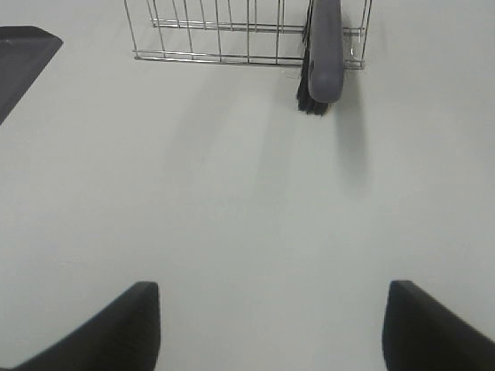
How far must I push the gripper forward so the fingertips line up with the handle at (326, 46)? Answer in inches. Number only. 10.9
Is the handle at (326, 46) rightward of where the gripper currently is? Yes
